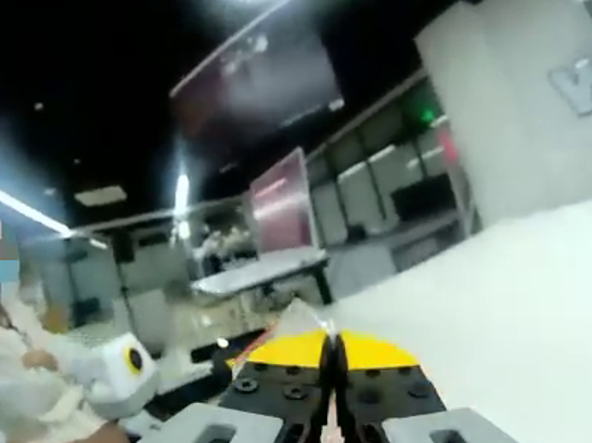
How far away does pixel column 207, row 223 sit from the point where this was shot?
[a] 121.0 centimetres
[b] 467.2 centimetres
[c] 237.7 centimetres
b
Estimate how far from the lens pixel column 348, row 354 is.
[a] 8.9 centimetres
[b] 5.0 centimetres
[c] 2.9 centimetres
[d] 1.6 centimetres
a
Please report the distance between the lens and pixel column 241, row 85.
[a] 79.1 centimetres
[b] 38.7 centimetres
a
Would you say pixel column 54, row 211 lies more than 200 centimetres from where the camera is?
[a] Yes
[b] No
a
